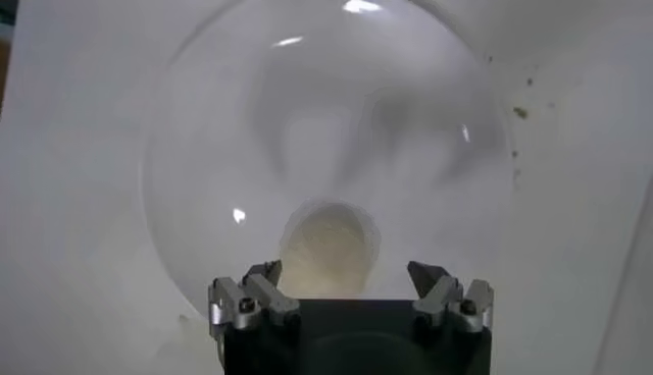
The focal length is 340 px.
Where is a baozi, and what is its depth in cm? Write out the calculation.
Position in the image: (327, 248)
Edge pixels: (281, 251), (371, 251)
Span in pixels = 371 - 281 = 90 px
Actual span ≈ 8.4 cm
Distance = focal length * actual span / span in pixels = 340 * 8.4 / 90 = 31.7 cm
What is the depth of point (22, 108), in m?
0.286
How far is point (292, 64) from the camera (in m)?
0.290
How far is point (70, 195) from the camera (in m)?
0.296
